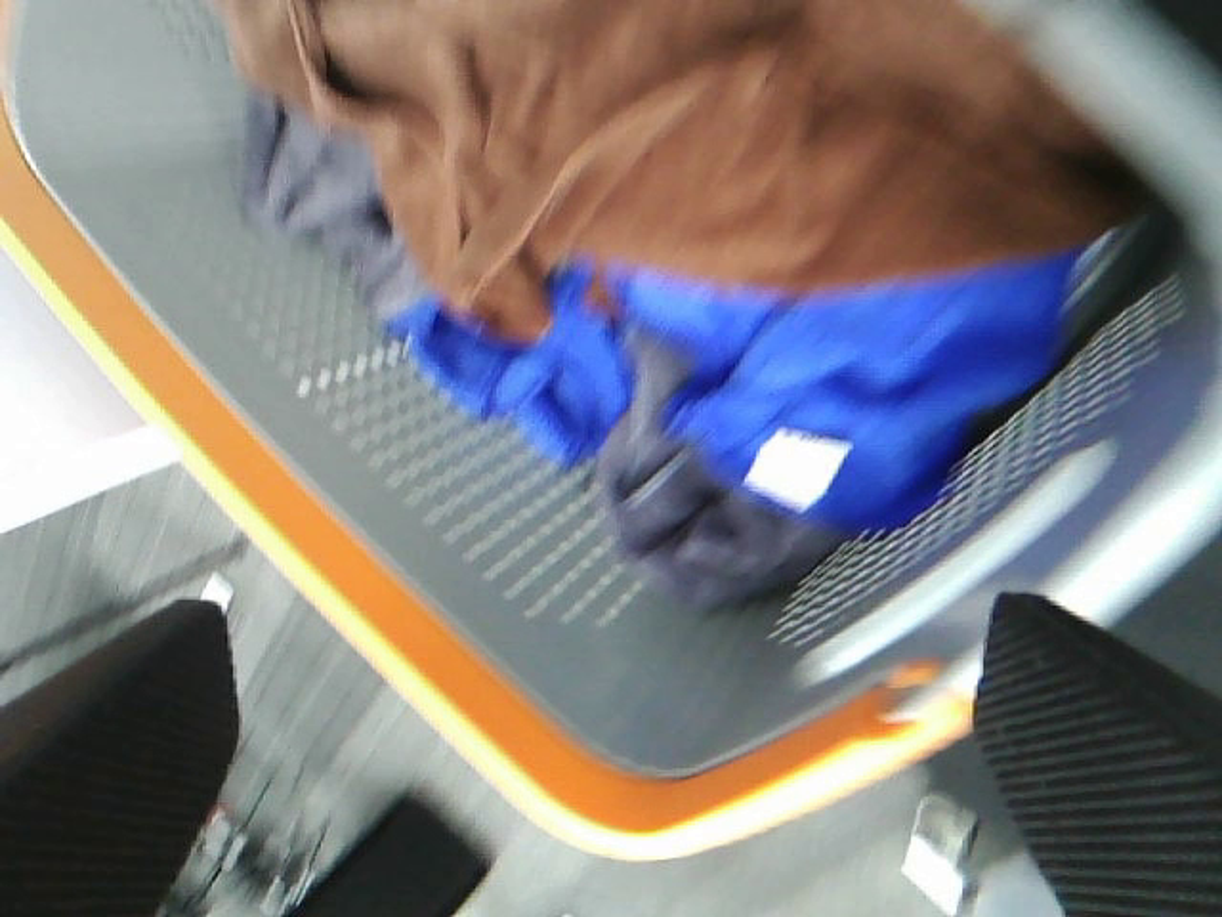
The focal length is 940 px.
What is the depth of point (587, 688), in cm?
32.9
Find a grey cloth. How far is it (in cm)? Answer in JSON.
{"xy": [688, 526], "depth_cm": 39.0}
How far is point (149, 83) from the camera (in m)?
0.388
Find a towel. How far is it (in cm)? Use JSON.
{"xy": [764, 134], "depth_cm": 31.1}
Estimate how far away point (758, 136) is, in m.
0.312
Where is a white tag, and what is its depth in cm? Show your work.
Pixel: (797, 469)
Endpoints: (760, 446), (832, 482)
Size in pixels = √((832 − 760)² + (482 − 446)²) = 80 px
Physical size ≈ 2.9 cm
Depth = focal length × physical size / size in pixels = 940 × 2.9 / 80 = 34.1 cm
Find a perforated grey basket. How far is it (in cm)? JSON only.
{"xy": [382, 478], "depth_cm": 35.8}
